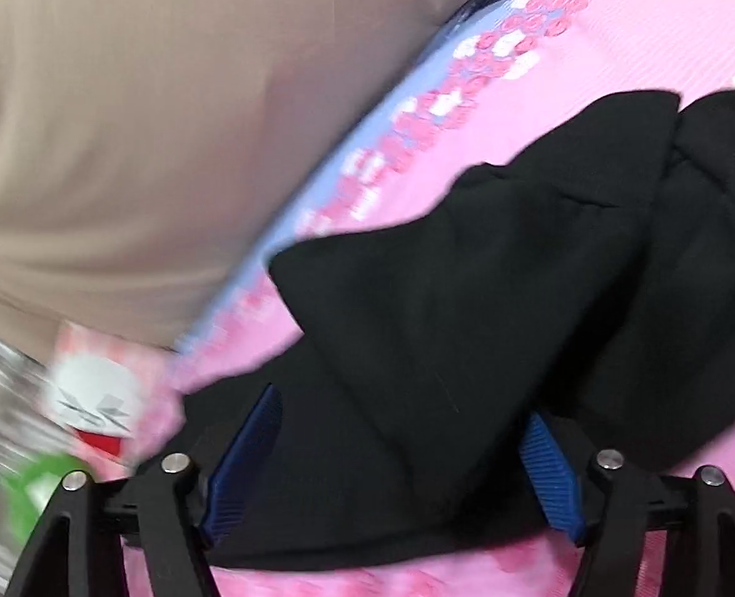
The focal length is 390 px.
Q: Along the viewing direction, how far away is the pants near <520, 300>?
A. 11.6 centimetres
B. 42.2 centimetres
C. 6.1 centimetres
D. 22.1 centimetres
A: A
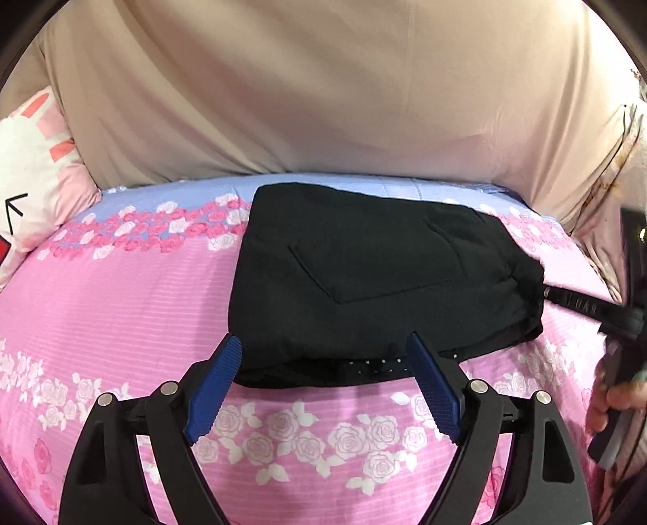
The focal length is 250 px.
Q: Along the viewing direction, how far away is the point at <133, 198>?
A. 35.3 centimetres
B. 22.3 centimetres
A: A
